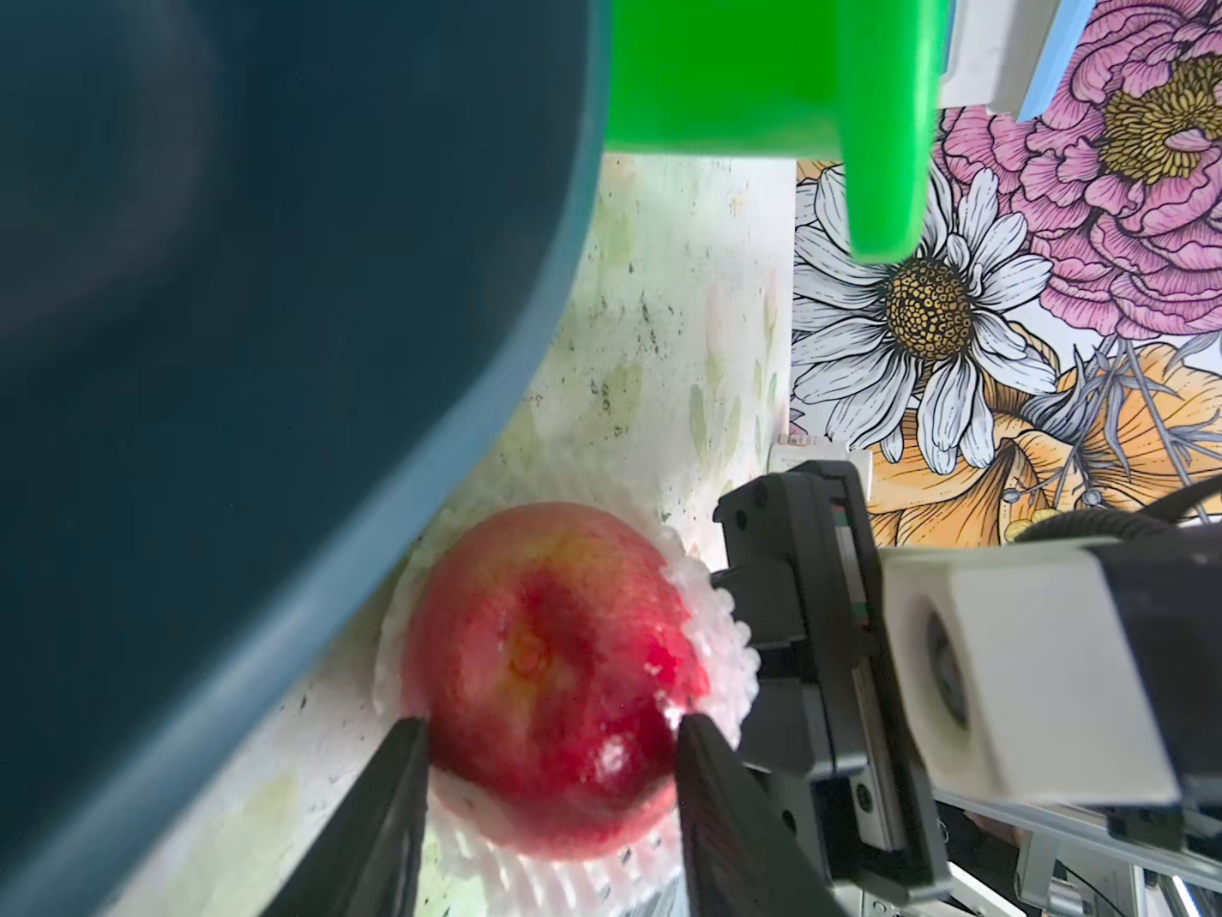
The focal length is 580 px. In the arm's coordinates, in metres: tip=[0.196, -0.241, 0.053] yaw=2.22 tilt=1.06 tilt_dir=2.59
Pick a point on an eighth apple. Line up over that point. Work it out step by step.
Eighth apple: pixel (548, 642)
Where the gripper would land: (559, 752)
Error right in the image ≈ 0.007 m
Error up in the image ≈ 0.014 m
Image right, in the arm's axes = (cos(yaw), sin(yaw)) = (cos(2.22), sin(2.22)) = (-0.605, 0.797)
Image up, in the arm's axes = (-sin(yaw), cos(yaw)) = (-0.797, -0.605)
Move = error right * image right + error up * image up = 0.007 * (-0.605, 0.797) + 0.014 * (-0.797, -0.605) = (-0.015, -0.003) m
Target = tip + move = (0.196, -0.241) + (-0.015, -0.003) = (0.181, -0.244) m
Length of the move = sqrt((-0.015)^2 + (-0.003)^2) = 0.015 m
Already lined up (within 0.02 m)? 0.015 < 0.02, so yes
